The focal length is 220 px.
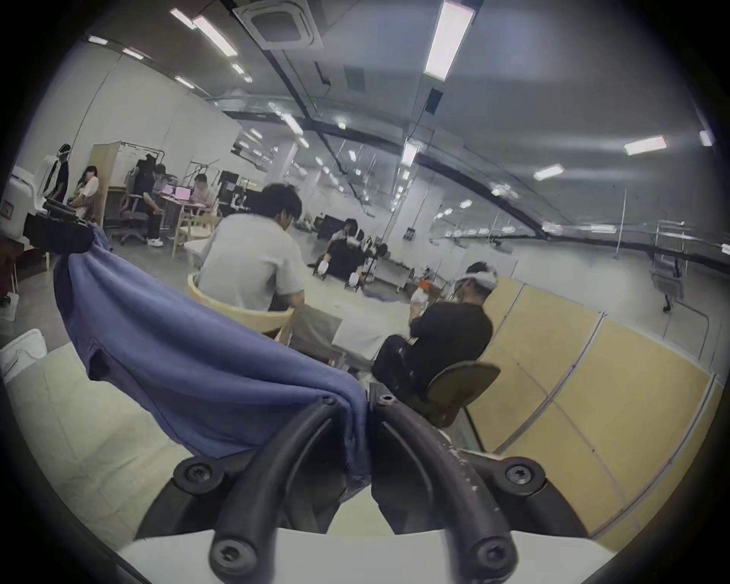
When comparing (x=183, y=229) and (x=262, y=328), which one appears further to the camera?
(x=183, y=229)

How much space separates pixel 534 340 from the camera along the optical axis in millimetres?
1357

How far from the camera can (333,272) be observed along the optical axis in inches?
104.60

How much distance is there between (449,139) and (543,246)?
16.281 ft

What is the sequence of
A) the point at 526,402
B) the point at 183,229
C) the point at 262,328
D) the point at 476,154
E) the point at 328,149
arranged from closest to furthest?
the point at 262,328
the point at 526,402
the point at 183,229
the point at 476,154
the point at 328,149

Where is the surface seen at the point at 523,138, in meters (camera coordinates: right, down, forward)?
(3.959, -3.870, 3.494)

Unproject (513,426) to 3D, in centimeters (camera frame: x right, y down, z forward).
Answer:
(106.9, 96.0, 111.4)

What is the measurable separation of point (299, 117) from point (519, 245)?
9158mm

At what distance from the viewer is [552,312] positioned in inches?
50.02

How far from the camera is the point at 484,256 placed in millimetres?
2975

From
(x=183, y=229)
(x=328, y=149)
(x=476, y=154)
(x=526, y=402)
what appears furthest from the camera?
(x=328, y=149)

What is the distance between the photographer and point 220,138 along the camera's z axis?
3.869 m

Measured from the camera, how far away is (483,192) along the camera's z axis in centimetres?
492.6

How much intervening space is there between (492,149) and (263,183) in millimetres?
7422

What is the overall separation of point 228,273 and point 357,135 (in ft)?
19.043

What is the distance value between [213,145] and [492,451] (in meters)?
7.426

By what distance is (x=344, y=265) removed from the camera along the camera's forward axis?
264.2cm

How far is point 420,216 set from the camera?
5798 mm

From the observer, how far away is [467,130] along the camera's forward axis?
452.7 centimetres

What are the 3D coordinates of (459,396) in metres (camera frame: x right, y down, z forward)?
(0.519, 0.572, 1.031)

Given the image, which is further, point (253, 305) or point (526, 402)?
point (526, 402)

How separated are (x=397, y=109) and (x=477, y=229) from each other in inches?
187.57

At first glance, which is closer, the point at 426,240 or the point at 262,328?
the point at 262,328
